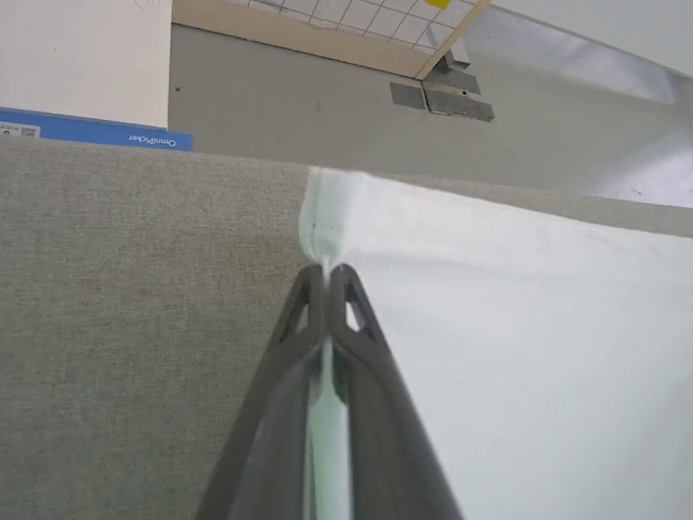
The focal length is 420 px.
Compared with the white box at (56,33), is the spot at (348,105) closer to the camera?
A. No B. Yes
A
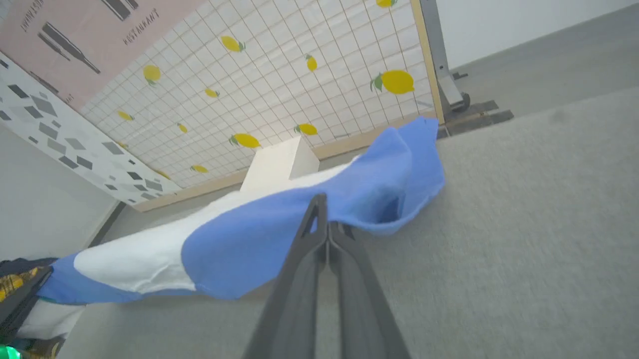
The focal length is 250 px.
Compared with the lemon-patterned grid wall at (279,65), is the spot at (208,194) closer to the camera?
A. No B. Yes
A
